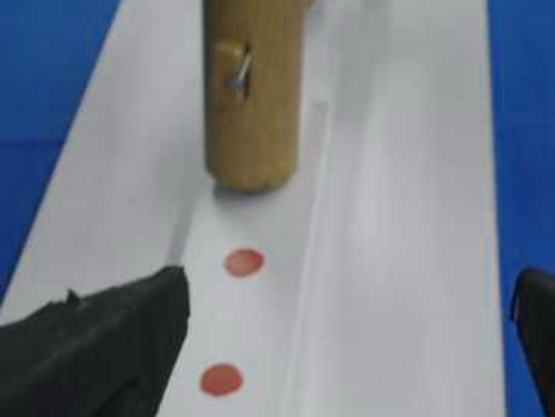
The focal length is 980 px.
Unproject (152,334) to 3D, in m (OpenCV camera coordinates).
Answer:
(-0.019, 0.019, 0.149)

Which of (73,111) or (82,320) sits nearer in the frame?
(82,320)

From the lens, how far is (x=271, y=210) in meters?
0.45

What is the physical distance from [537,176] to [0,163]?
27.9cm

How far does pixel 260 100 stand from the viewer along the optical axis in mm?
419

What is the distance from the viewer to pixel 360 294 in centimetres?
43.0

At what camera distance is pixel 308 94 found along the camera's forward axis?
1.753 feet

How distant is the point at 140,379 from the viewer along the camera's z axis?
0.15m

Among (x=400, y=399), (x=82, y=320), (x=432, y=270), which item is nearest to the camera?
(x=82, y=320)

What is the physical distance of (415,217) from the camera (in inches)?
18.09

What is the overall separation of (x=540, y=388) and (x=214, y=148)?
305 mm

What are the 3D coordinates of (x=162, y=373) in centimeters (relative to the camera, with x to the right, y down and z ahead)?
(-1.8, 2.6, 15.5)

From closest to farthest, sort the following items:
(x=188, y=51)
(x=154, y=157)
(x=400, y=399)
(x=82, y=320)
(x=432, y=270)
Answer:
(x=82, y=320), (x=400, y=399), (x=432, y=270), (x=154, y=157), (x=188, y=51)

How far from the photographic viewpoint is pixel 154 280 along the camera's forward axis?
0.15m

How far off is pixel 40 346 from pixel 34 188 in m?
0.41

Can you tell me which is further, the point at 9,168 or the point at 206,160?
the point at 9,168

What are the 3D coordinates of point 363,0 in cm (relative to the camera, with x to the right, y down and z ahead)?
(5.2, -12.5, 59.4)

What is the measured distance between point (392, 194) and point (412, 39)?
0.13 meters

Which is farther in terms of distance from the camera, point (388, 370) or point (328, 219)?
point (328, 219)

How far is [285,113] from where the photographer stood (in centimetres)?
42.9

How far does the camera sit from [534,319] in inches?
5.95

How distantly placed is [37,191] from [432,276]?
211 mm

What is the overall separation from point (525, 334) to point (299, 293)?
25.7 cm
